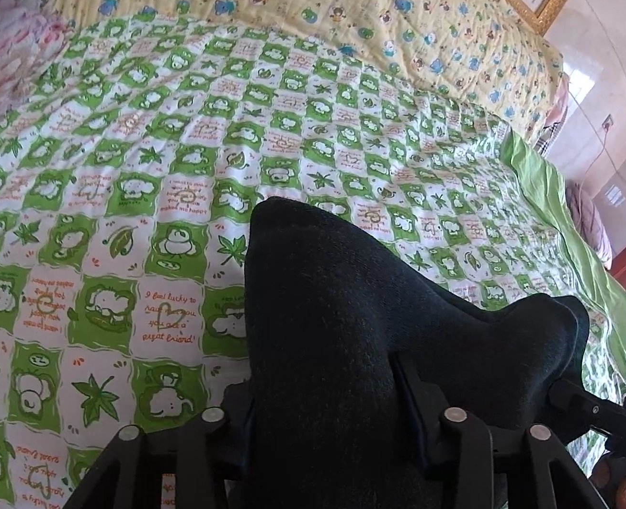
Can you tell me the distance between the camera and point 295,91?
1.190 feet

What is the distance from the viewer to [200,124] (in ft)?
0.87

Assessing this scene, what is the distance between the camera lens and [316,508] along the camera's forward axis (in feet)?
0.19

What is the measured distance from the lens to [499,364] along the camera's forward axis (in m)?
0.13

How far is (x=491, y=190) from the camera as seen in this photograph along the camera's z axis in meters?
0.43

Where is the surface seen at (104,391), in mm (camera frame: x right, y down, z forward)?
(-104, 63, 107)

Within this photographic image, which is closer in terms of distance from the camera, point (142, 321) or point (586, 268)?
point (142, 321)

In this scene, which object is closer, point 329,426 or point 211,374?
point 329,426

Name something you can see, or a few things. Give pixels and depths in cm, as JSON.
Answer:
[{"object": "sheet", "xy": [124, 199], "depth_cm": 18.5}]

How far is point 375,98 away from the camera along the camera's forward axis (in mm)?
427

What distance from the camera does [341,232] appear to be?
131mm

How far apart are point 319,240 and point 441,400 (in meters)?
0.08

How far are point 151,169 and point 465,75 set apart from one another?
653 mm

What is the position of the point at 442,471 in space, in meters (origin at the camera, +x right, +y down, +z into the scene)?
(0.033, 0.056, 0.056)

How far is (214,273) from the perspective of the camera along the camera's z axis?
0.18 m

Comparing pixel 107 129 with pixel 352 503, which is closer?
pixel 352 503

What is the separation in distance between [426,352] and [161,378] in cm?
13.2

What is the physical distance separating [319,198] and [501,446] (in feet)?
0.76
